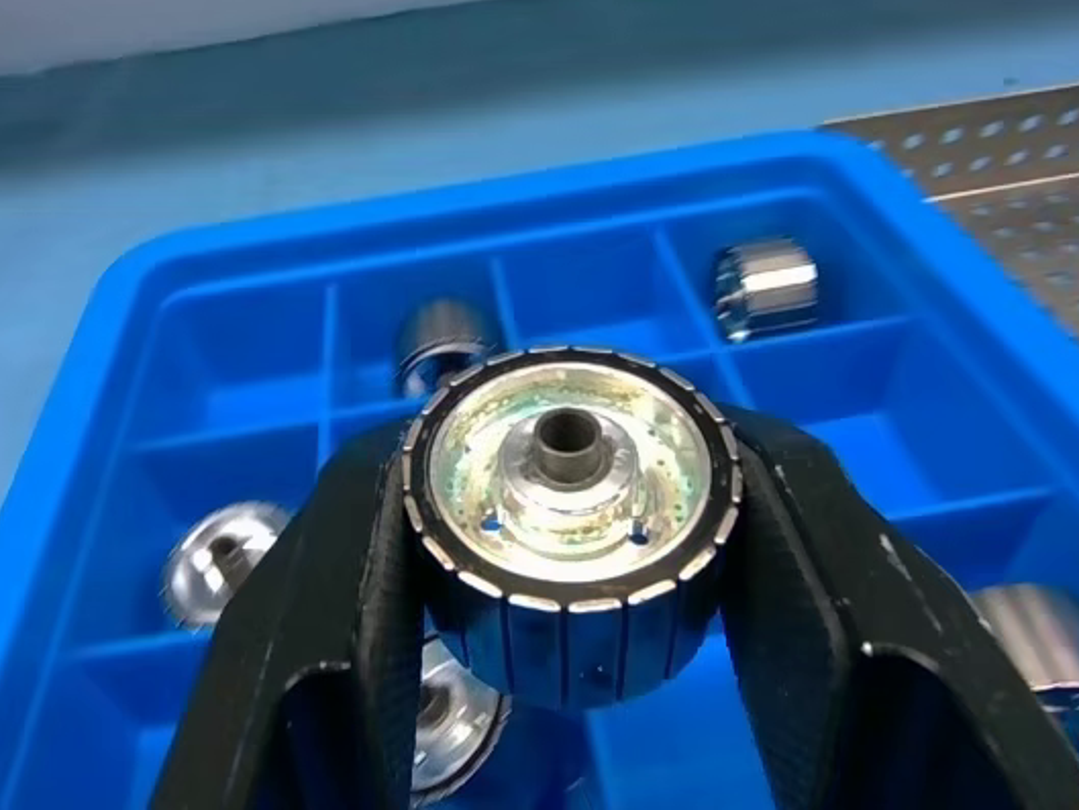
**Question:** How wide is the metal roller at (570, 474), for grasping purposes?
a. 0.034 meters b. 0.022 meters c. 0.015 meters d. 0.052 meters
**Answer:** a.

